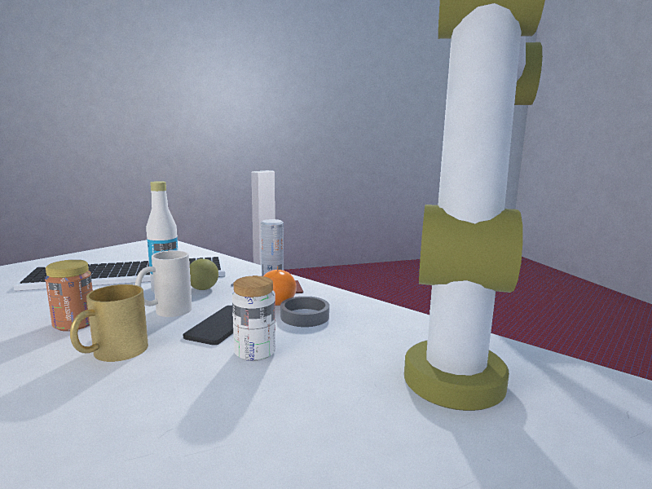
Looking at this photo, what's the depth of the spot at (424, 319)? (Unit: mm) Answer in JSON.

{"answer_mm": 825}

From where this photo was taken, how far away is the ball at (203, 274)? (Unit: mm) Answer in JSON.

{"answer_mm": 922}

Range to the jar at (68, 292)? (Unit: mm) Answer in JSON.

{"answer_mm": 731}

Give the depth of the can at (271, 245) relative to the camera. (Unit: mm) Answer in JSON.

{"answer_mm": 1014}

